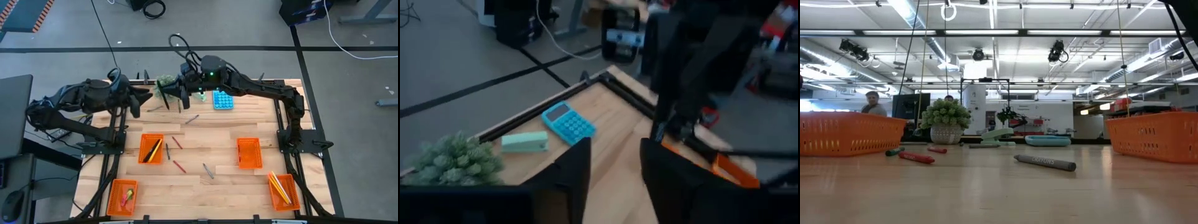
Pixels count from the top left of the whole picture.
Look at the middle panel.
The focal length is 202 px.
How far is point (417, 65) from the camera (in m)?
1.73
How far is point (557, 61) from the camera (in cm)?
245.1
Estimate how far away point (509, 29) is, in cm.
214.5
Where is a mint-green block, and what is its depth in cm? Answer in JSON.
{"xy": [525, 142], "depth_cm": 51.1}
